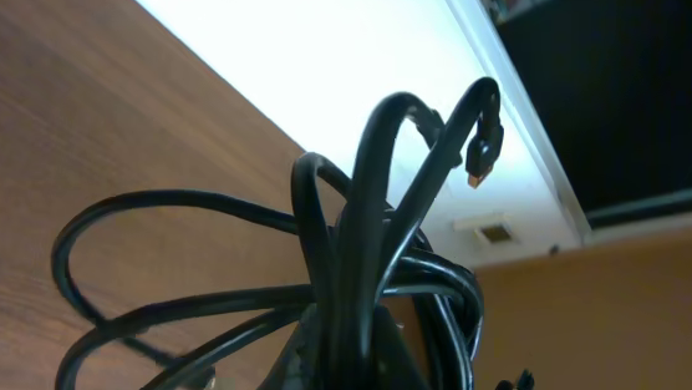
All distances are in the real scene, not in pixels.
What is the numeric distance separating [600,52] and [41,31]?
821 millimetres

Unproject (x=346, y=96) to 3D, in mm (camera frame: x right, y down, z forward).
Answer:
(1, -162, 663)

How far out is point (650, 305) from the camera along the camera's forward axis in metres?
0.831

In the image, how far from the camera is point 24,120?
0.425 metres

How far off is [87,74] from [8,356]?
31.4cm

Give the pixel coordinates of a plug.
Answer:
[483, 146]

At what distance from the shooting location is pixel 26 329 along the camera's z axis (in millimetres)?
389

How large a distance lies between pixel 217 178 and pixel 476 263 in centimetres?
74.5

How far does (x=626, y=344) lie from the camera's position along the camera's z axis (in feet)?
2.696

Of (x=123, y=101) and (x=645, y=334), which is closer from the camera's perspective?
(x=123, y=101)

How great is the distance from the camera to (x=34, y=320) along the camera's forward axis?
1.294 feet

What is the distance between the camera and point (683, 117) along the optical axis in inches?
27.80

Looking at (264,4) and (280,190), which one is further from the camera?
(280,190)

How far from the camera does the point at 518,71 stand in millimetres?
708

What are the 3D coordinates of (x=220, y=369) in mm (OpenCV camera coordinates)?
(-163, 228, 537)

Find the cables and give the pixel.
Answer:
(355, 269)

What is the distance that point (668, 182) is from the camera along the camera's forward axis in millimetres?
832

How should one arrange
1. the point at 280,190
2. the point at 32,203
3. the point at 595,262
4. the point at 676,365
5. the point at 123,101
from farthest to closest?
the point at 595,262 → the point at 676,365 → the point at 280,190 → the point at 123,101 → the point at 32,203

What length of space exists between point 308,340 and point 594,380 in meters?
0.978
